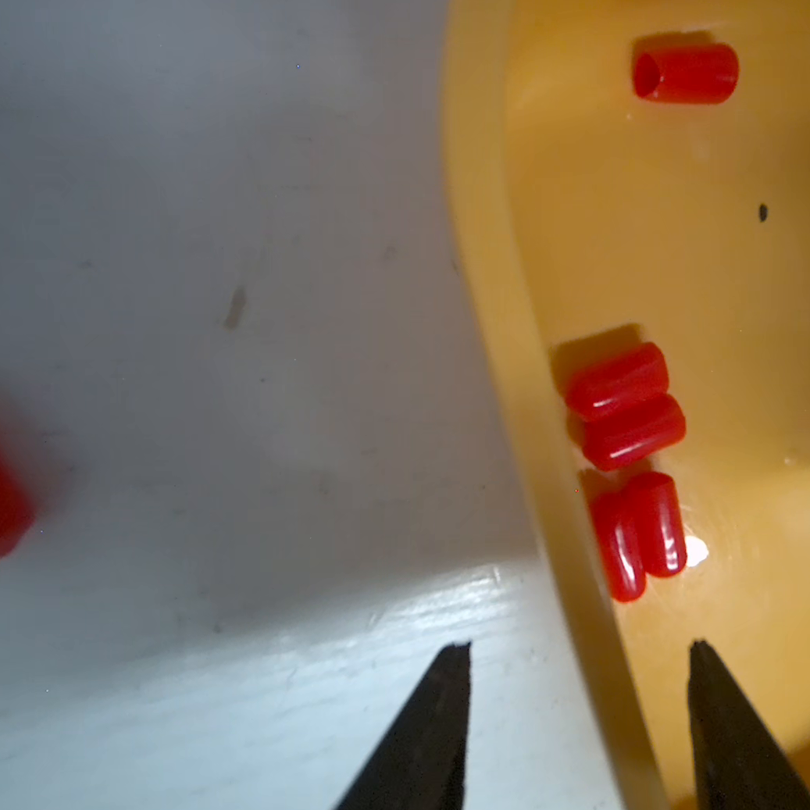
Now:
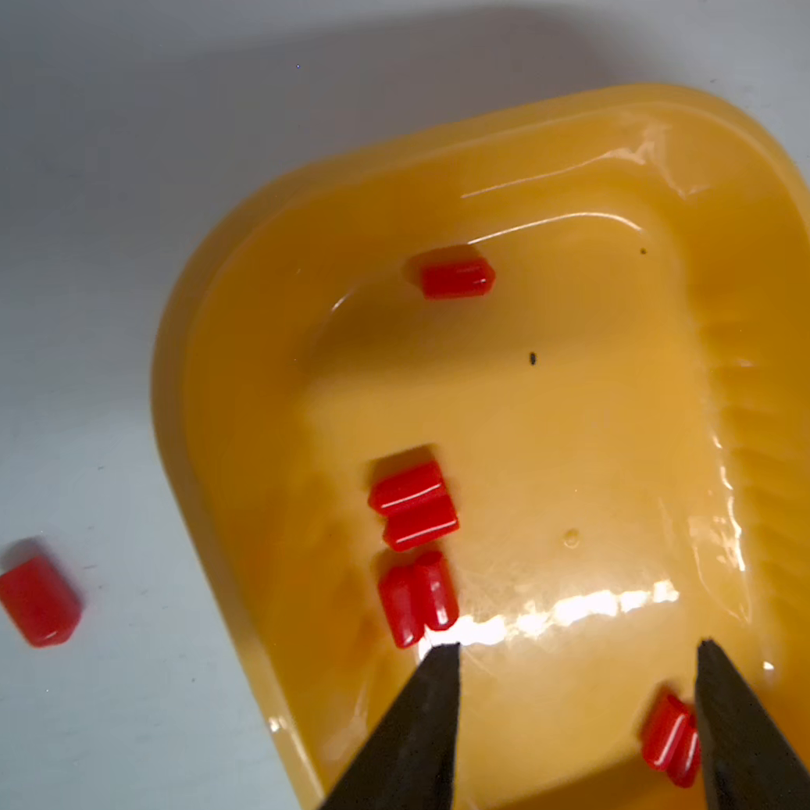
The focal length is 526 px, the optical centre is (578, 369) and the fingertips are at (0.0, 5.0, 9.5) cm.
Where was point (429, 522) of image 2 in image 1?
[645, 430]
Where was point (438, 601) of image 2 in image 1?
[668, 543]
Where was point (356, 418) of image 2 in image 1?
[549, 271]
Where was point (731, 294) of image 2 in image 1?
out of view
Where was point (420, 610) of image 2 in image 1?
[644, 554]
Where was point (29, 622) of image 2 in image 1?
out of view
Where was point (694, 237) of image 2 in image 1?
out of view
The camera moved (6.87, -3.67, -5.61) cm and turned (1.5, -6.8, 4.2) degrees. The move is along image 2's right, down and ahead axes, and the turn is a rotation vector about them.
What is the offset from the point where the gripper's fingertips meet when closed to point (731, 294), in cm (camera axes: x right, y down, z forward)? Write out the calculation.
Match in image 1: out of view, so can't triangulate
Estimated depth: about 17.7 cm
Right of the camera = (x - centre x) * depth / focal length = (731 - 578) * 17.7 / 526 = 5.1 cm
Down from the camera = (y - centre y) * depth / focal length = (294 - 369) * 17.7 / 526 = -2.5 cm
Offset = (right, down, depth) - fingertips = (5.1, -2.5, 17.7) - (0.0, 5.0, 9.5) = (5.1, -7.5, 8.2) cm
Would the fingertips close on that exact spot? no
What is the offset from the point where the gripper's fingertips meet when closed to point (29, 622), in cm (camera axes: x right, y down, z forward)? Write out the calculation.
Match in image 1: out of view, so can't triangulate
Estimated depth: about 14.9 cm
Right of the camera: about -15.6 cm
Down from the camera: about 6.8 cm
Offset = (right, down, depth) - fingertips = (-15.6, 6.8, 14.9) - (0.0, 5.0, 9.5) = (-15.6, 1.8, 5.4) cm
Would the fingertips close on that exact spot? no
